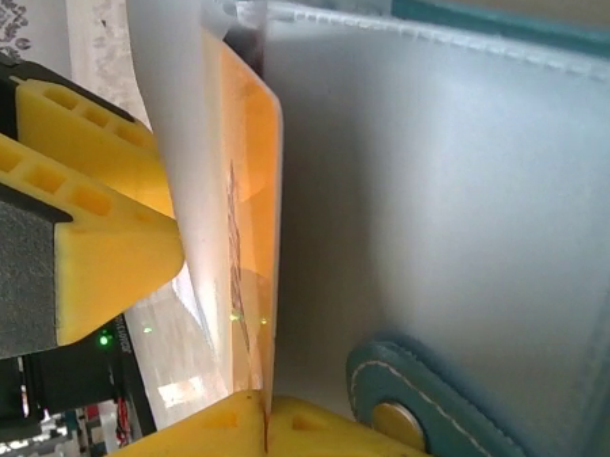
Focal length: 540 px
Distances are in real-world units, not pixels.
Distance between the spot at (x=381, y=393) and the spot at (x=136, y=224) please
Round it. 8 cm
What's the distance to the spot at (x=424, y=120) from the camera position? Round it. 7 cm
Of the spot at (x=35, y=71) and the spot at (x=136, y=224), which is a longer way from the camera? the spot at (x=35, y=71)
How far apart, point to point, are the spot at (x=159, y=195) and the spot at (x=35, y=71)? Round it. 6 cm
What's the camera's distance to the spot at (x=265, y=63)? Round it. 10 cm
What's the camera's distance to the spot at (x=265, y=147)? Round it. 8 cm
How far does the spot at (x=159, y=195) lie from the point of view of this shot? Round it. 17 cm
